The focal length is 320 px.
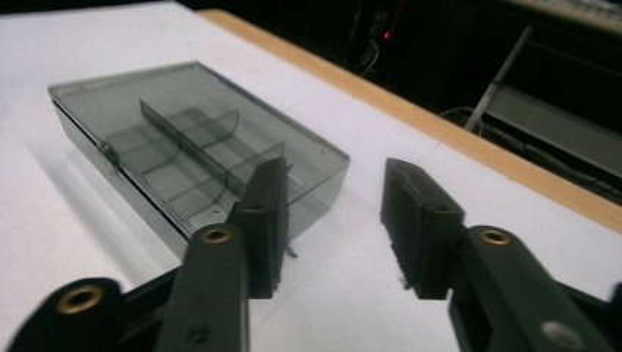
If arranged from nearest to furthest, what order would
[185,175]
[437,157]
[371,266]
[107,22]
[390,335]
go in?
[390,335]
[371,266]
[185,175]
[437,157]
[107,22]

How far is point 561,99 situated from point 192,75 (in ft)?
4.99

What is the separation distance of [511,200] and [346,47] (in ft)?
4.92

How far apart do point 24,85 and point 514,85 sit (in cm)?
160.1

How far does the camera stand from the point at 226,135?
29.6 cm

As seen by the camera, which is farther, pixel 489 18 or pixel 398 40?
pixel 398 40

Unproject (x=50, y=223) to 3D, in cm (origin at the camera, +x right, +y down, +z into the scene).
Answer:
(-16.6, 3.0, 20.2)

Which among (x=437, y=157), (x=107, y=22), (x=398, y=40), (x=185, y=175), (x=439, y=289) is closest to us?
(x=439, y=289)

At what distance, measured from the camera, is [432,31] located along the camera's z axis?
5.178 ft

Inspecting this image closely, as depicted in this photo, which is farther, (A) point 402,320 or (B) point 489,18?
(B) point 489,18

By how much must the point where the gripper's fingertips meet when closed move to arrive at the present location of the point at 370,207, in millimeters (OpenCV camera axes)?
(40, 19, 150)

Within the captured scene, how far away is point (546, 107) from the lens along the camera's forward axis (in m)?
1.33

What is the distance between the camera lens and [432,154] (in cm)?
33.9

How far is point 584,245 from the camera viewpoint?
274 mm

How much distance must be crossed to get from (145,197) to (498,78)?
5.140 feet

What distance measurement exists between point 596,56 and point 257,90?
1.40 meters

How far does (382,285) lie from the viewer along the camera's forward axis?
210 mm

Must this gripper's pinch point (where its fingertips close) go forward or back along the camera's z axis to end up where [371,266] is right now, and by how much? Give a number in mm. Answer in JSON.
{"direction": "forward", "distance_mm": 108}

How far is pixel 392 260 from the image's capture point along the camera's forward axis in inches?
8.93

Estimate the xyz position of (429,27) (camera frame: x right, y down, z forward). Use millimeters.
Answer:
(598, -751, 1598)

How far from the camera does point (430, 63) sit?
5.278ft

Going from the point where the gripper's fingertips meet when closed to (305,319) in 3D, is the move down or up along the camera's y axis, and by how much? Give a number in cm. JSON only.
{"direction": "down", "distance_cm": 7.7}

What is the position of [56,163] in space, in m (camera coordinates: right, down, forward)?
(-0.193, -0.010, 0.240)

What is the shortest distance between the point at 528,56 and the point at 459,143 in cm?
120.7

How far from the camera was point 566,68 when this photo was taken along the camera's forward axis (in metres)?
1.23

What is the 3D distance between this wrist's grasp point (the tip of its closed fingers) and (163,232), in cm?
12.3

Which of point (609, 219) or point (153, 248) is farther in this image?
point (609, 219)
